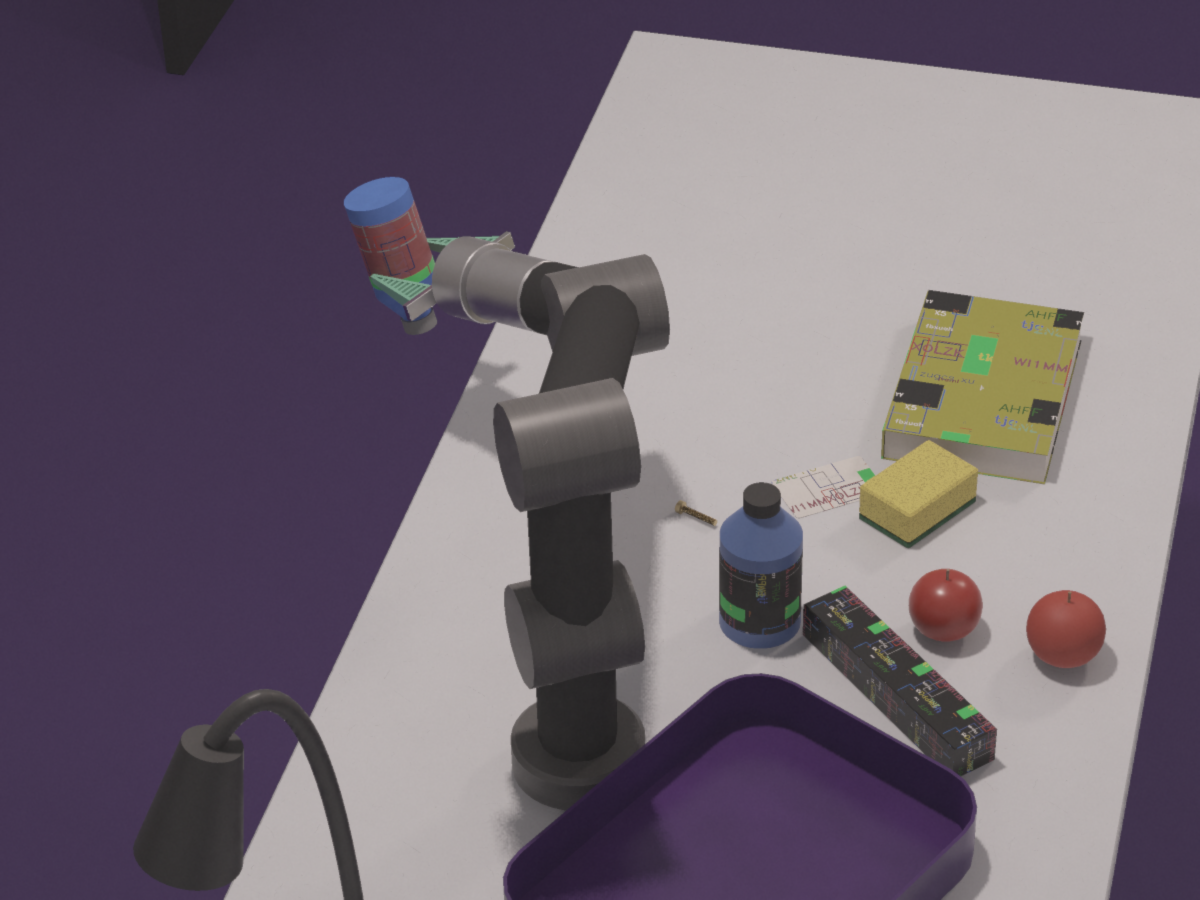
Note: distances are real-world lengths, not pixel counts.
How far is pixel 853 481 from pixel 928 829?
1.359 ft

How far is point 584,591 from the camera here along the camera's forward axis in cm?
223.9

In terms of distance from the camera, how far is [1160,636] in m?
3.88

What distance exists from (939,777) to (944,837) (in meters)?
0.04

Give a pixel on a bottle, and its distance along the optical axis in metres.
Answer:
(392,241), 2.653 metres

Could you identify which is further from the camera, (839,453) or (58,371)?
(58,371)

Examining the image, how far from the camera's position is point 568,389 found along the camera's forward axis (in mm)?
2185

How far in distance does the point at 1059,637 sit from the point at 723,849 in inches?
12.97

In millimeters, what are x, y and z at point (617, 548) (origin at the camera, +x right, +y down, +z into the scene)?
(15, 83, 2589)

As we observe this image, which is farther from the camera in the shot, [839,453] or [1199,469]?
[1199,469]

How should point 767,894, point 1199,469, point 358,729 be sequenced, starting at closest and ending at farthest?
point 767,894
point 358,729
point 1199,469

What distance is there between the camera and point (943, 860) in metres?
2.25

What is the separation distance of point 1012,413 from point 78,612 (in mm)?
1663

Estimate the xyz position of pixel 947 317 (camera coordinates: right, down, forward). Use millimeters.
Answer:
(313, -119, 2774)

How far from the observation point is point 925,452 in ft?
8.60

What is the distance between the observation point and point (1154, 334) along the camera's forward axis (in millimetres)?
2802

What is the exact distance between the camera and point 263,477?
415.5 cm

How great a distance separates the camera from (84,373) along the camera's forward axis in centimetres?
434.0

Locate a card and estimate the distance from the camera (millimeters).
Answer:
[824,486], 2645 millimeters
